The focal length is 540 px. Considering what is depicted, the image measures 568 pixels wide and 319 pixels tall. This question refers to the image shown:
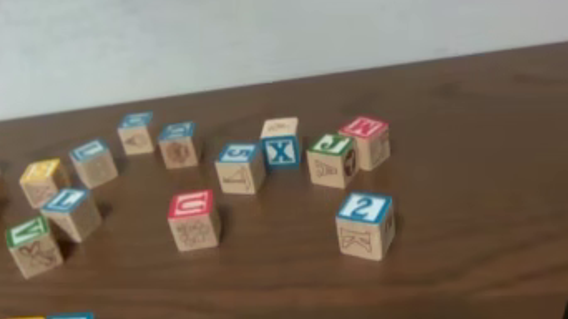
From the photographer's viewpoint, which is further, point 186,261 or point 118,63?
point 118,63

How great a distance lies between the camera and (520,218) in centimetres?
36.1

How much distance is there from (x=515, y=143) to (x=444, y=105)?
0.091m

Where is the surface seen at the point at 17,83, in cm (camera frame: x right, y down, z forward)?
(-32.3, -9.1, 64.2)

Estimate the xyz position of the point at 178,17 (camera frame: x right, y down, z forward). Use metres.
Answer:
(-0.116, -0.156, 0.592)

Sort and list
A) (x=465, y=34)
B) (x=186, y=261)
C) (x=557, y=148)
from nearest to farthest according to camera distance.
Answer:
(x=186, y=261) < (x=557, y=148) < (x=465, y=34)

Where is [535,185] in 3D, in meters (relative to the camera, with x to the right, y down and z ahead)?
(0.179, 0.018, 0.388)

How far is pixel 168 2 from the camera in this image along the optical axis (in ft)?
1.917

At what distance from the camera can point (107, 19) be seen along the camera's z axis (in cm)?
59.6

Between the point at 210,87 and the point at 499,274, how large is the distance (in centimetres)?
40.8

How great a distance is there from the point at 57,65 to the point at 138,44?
0.348ft

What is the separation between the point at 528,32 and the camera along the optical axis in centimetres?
58.5

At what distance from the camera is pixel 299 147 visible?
0.455 m

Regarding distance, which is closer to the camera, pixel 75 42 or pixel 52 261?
pixel 52 261

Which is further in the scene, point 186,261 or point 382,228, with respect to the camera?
point 186,261

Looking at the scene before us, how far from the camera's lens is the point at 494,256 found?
1.099 feet

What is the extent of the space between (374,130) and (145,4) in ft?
1.014

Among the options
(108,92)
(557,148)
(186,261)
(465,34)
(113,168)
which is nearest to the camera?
(186,261)

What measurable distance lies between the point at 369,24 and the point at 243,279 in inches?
13.63

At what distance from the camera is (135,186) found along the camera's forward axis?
1.558 ft

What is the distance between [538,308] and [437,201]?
111 mm

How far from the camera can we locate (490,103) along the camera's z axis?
0.500 m

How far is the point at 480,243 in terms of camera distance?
34.7 centimetres
